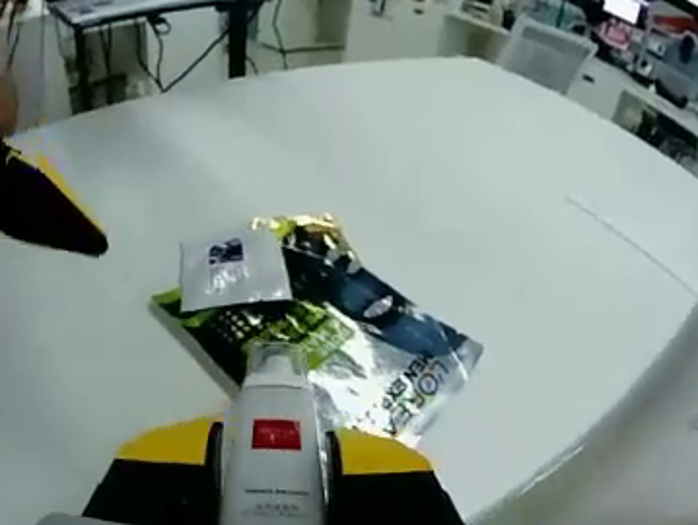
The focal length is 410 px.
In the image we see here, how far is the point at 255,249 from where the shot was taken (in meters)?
0.26

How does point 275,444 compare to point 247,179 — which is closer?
point 275,444

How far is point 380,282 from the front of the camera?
25.9 cm

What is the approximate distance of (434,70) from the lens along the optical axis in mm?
751

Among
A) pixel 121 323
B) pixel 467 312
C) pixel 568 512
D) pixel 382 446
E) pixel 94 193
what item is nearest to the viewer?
pixel 382 446

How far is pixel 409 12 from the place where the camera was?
2.29 meters

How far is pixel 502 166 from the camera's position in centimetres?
44.9

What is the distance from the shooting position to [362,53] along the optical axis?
266.9 centimetres

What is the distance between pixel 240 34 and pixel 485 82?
499 mm

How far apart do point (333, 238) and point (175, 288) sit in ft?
0.38

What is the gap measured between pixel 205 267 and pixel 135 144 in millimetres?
202

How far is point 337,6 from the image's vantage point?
2974 millimetres

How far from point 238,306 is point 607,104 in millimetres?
2339

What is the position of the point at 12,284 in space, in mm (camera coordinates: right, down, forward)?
(-217, 19, 202)

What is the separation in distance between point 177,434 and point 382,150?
0.38 meters

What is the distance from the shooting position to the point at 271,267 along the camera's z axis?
0.816 ft

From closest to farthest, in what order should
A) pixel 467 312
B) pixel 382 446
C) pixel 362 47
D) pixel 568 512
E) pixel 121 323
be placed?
pixel 382 446 → pixel 568 512 → pixel 121 323 → pixel 467 312 → pixel 362 47

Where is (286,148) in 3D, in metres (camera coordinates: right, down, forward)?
(-0.060, -0.112, 0.390)

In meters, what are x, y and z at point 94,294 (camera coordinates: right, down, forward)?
(-0.154, 0.022, 0.215)

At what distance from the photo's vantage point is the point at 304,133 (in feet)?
1.38

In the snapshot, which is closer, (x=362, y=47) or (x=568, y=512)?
(x=568, y=512)

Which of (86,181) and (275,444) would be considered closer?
(275,444)

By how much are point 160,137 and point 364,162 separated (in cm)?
21.1
